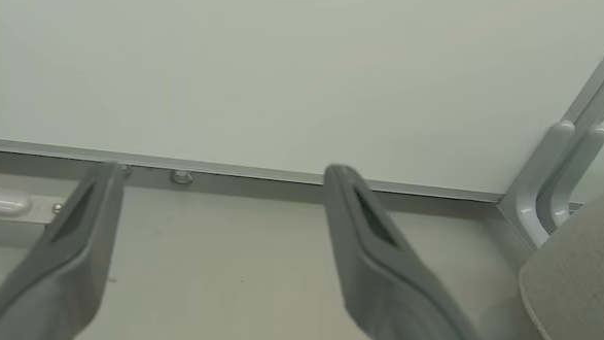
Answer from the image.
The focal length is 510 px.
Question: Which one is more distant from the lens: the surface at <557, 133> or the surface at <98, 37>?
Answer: the surface at <557, 133>

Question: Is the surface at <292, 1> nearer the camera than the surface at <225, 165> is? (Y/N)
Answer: Y

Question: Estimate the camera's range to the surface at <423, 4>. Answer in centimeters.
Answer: That's 66.8 cm.

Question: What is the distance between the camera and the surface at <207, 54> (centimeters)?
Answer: Close to 63.5 cm.

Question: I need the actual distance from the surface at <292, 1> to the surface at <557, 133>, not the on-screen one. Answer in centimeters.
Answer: They're about 48.8 cm apart.

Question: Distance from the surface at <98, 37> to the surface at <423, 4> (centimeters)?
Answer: Somewhere around 41.4 cm.

